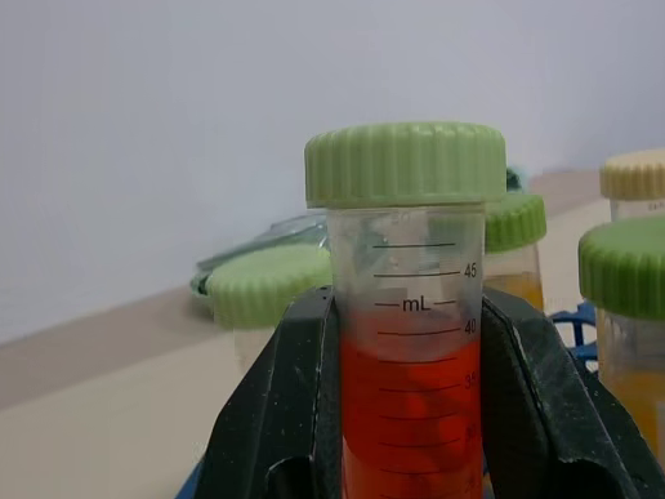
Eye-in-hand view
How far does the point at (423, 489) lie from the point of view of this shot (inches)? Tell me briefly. Around 3.4in.
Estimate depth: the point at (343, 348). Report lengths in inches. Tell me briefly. 3.6in from the camera.
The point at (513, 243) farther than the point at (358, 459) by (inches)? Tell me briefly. Roughly 2.6in farther from the camera.
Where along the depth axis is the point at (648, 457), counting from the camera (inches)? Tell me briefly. 2.3in.
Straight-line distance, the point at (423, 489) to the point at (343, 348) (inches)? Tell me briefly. Around 1.1in.
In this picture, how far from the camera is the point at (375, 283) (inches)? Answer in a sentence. It's roughly 3.3in from the lens.
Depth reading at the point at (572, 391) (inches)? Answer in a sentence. The point at (572, 391) sits about 2.7in away.
